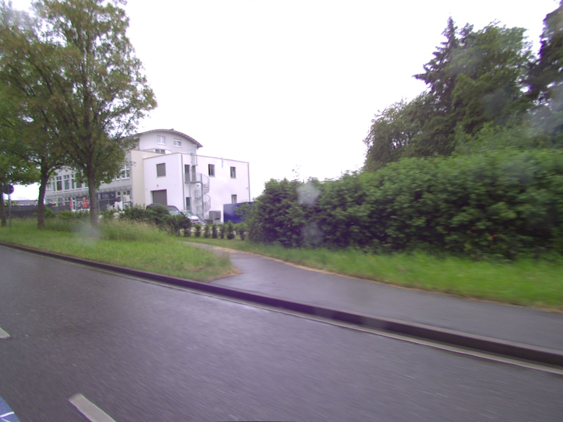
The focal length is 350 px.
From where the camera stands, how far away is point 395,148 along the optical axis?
57.8 m

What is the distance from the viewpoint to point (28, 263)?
10.4m

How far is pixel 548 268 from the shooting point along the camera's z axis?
6555mm

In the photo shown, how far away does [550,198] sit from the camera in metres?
7.97

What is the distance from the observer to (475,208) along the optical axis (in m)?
8.51

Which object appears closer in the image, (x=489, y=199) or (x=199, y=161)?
(x=489, y=199)

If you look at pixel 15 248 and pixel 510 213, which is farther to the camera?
pixel 15 248

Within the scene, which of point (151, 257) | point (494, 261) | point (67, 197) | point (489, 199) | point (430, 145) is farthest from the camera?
point (67, 197)

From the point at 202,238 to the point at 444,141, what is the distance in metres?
27.7

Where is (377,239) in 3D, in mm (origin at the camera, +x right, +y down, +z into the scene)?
(2643, 763, 9933)

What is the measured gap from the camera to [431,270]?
6288mm

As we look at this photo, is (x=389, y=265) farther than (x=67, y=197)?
No

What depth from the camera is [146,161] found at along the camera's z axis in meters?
48.3

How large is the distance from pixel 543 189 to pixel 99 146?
16.4 metres

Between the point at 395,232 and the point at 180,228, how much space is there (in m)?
14.7

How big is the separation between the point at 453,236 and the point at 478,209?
835 mm

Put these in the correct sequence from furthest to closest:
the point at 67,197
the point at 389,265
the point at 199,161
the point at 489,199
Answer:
the point at 67,197 → the point at 199,161 → the point at 489,199 → the point at 389,265

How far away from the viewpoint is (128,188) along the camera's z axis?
4746 cm

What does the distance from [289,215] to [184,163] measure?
36.3 meters

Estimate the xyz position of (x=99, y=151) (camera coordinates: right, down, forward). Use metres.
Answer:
(-9.33, -2.96, 17.35)

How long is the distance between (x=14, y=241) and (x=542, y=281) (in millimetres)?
19262

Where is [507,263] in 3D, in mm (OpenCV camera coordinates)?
(4474, 1018, 7329)

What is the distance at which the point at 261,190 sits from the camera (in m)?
13.5
